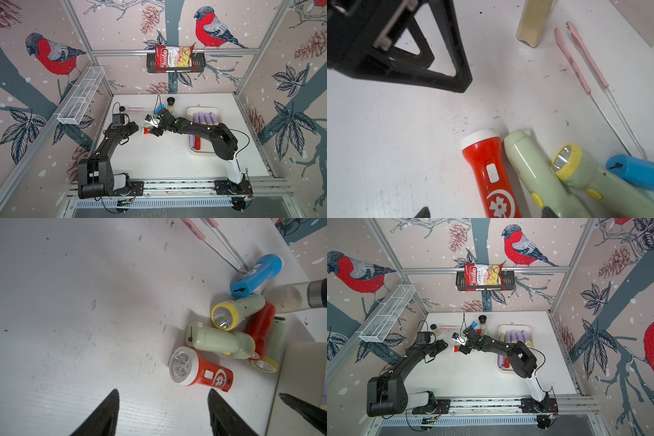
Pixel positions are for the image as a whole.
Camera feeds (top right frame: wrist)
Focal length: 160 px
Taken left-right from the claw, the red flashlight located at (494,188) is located 0.7 cm to the right.
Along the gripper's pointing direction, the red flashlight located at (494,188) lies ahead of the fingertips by 5.7 cm.
